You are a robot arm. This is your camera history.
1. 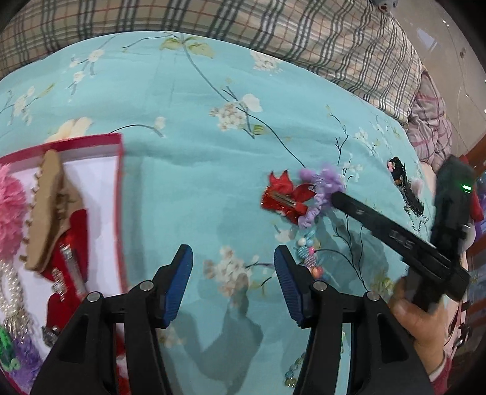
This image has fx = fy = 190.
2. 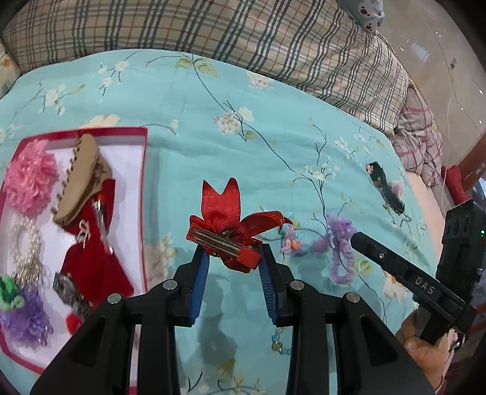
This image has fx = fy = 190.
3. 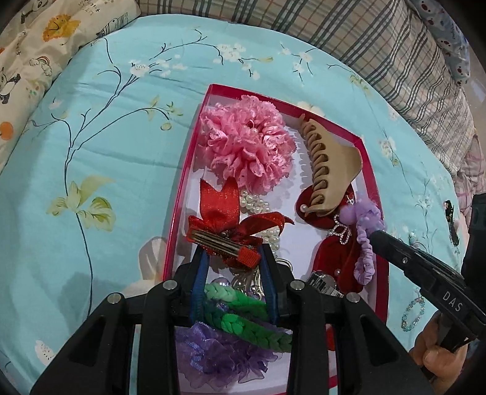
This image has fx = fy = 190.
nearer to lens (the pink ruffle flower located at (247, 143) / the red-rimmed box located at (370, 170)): the pink ruffle flower
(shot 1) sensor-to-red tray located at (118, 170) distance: 13.1 cm
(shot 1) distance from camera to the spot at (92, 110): 14.8 cm
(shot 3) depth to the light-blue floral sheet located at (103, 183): 12.5 cm
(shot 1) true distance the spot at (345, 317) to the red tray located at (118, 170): 17.9 cm
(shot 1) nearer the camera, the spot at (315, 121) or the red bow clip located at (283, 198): the red bow clip located at (283, 198)
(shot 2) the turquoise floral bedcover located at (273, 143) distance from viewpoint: 30.7 cm
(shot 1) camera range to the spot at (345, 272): 19.3 cm
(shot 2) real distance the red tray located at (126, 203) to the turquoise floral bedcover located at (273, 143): 23.9 cm
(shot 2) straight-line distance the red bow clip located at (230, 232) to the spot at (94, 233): 12.9 cm
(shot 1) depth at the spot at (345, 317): 6.3 cm
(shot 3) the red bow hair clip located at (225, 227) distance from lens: 11.1 cm
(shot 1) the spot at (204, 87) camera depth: 20.8 cm
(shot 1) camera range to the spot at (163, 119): 18.2 cm
